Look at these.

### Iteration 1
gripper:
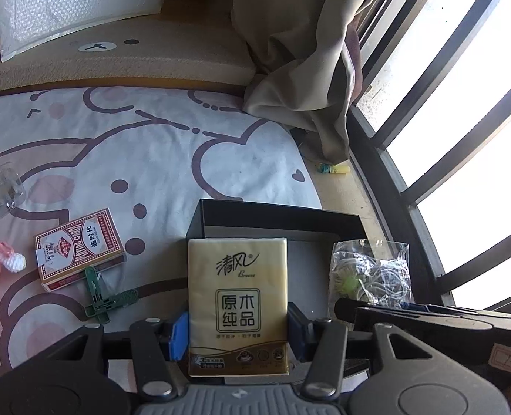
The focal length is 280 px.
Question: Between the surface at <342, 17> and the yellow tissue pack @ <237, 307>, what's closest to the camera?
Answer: the yellow tissue pack @ <237, 307>


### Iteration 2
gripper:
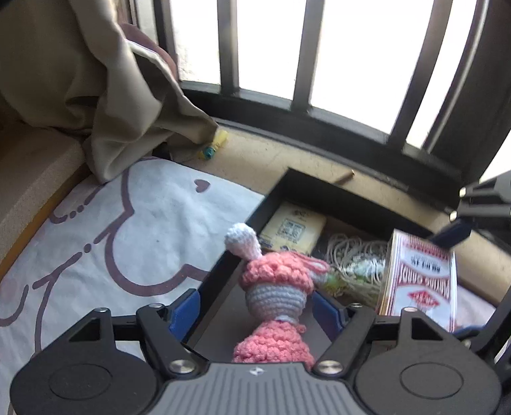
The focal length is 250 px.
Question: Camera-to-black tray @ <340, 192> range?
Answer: around 24.5 cm

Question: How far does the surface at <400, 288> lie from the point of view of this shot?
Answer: around 13.6 cm

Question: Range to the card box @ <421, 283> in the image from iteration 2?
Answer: around 13.7 cm

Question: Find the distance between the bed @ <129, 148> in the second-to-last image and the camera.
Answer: around 33.5 cm

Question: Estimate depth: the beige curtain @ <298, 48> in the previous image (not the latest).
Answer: around 46.3 cm

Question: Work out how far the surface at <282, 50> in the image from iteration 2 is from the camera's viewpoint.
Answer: around 31.6 cm

